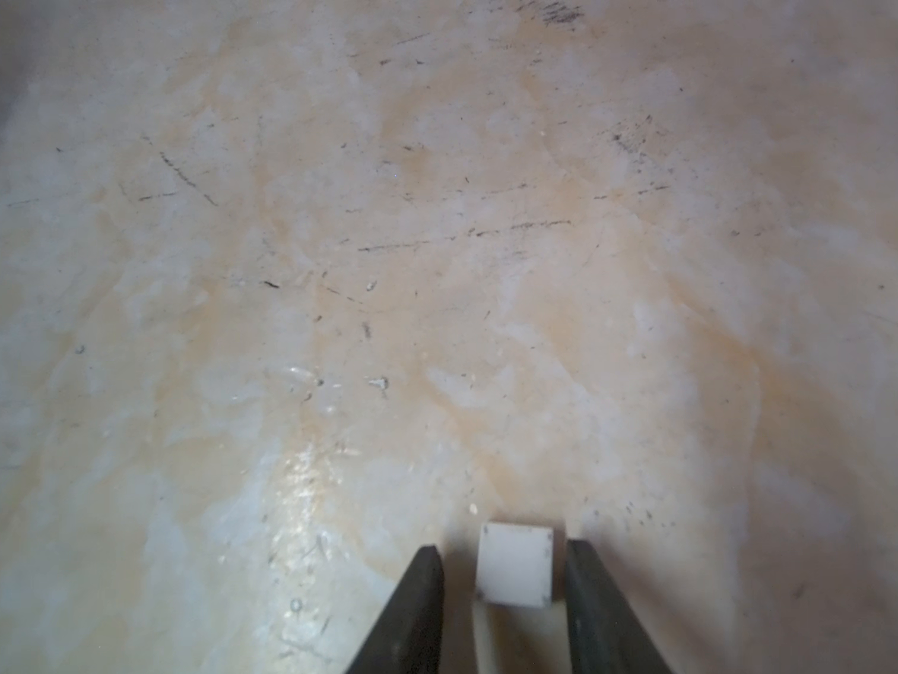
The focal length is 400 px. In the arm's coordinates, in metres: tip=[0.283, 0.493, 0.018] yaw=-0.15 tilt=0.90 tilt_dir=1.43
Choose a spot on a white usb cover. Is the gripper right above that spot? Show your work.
White usb cover: at (514, 565)
Spot straight below the gripper: (502, 578)
Error right in the image ≈ 0.004 m
Error up in the image ≈ 0.003 m
Image right, in the arm's axes = (cos(yaw), sin(yaw)) = (cos(-0.15), sin(-0.15)) = (0.989, -0.149)
Image up, in the arm's axes = (-sin(yaw), cos(yaw)) = (0.149, 0.989)
Move = error right * image right + error up * image up = 0.004 * (0.989, -0.149) + 0.003 * (0.149, 0.989) = (0.004, 0.002) m
Target = tip + move = (0.283, 0.493) + (0.004, 0.002) = (0.287, 0.495) m
Length of the move = sqrt(0.004^2 + 0.002^2) = 0.004 m
Lined up (within 0.02 m)? 0.004 < 0.02, so yes
